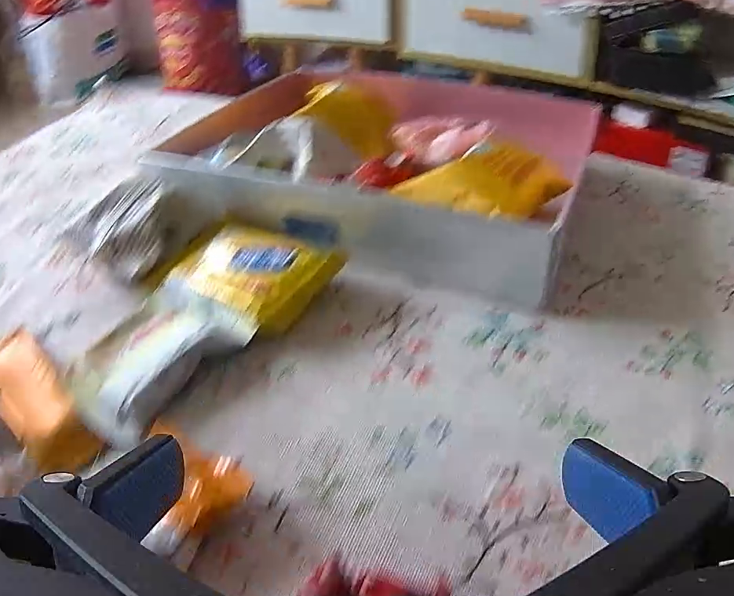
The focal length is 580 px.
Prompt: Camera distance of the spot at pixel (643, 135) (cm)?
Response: It's about 100.1 cm away.

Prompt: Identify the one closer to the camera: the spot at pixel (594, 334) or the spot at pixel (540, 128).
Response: The spot at pixel (594, 334) is closer to the camera.

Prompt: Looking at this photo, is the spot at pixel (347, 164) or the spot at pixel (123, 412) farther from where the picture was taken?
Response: That would be the spot at pixel (347, 164).

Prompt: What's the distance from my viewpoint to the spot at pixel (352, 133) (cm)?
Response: I'd estimate 36.6 cm.

